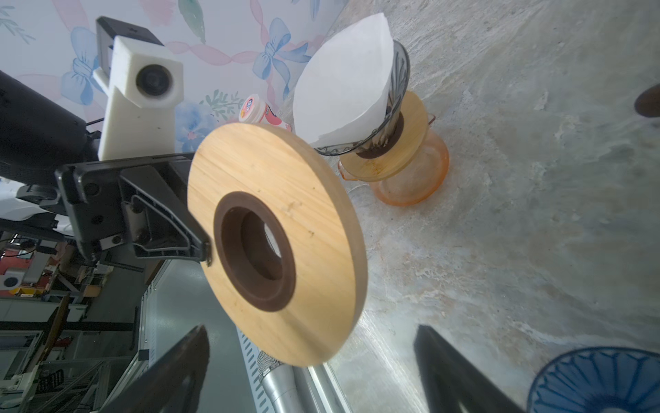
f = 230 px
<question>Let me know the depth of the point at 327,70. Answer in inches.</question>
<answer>8 inches.</answer>
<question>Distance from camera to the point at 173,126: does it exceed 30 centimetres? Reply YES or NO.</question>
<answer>NO.</answer>
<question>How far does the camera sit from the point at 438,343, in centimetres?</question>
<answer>7 centimetres.</answer>
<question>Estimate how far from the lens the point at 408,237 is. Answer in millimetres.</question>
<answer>292 millimetres.</answer>
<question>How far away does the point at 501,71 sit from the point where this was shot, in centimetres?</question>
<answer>28 centimetres.</answer>
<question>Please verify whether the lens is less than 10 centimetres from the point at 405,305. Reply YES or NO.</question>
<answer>NO.</answer>
